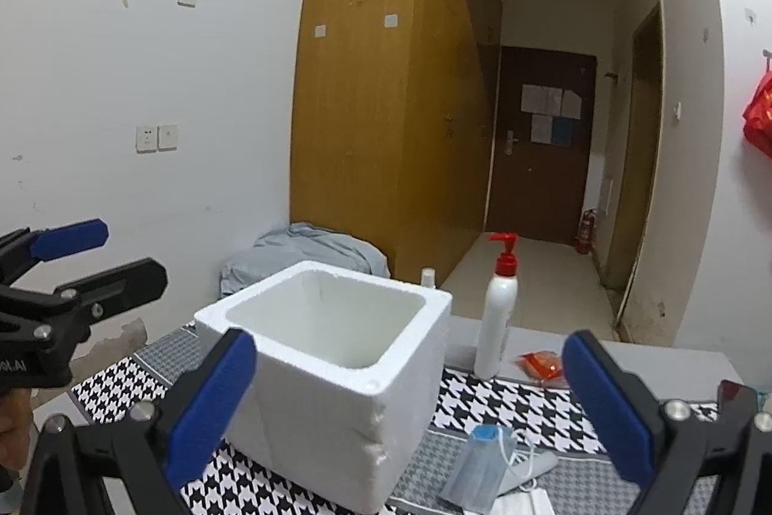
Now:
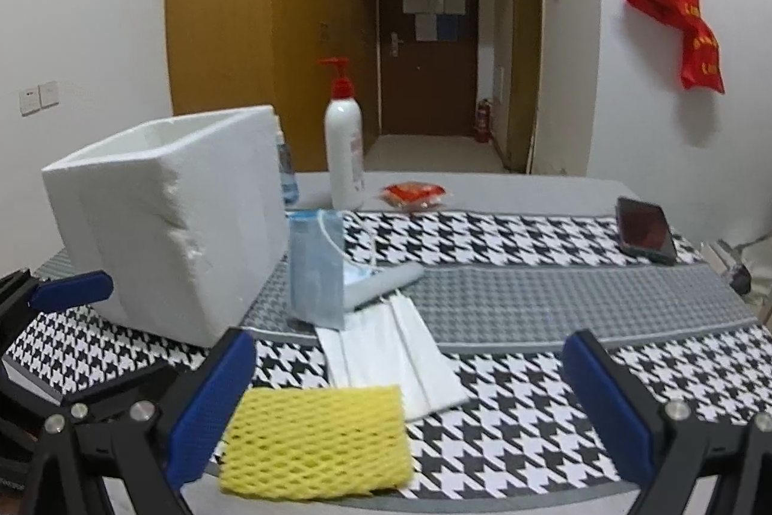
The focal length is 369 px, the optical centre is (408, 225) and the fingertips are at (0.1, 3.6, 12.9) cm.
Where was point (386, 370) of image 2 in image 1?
out of view
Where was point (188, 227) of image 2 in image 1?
[382, 441]
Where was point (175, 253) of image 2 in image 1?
[364, 461]
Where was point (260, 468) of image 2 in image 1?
out of view
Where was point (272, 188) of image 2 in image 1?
[438, 370]
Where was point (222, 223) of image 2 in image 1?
[403, 424]
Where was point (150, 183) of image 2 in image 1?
[358, 410]
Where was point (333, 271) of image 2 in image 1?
[496, 476]
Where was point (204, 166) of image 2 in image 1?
[402, 386]
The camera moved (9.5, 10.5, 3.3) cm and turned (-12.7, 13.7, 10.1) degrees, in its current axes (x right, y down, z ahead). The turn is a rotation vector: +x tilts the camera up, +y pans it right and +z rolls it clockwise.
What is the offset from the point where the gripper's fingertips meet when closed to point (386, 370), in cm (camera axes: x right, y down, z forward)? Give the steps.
In image 1: out of view, so can't triangulate
Estimated depth ~ 24.5 cm
Right of the camera ~ -1.6 cm
Down from the camera ~ 10.2 cm
Offset = (right, down, depth) - fingertips = (-1.6, 10.2, 24.5) - (0.1, 3.6, 12.9) = (-1.7, 6.6, 11.6) cm
Would closing now pinch that exact spot? no
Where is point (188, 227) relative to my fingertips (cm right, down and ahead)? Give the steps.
In image 1: (382, 441)
Lens distortion: too large to triangulate
Estimated depth ~ 21.6 cm
Right of the camera ~ -14.8 cm
Down from the camera ~ 0.1 cm
Offset = (right, down, depth) - fingertips = (-14.8, 0.1, 21.6) - (0.1, 3.6, 12.9) = (-14.9, -3.5, 8.7) cm
Would closing now pinch that exact spot? no
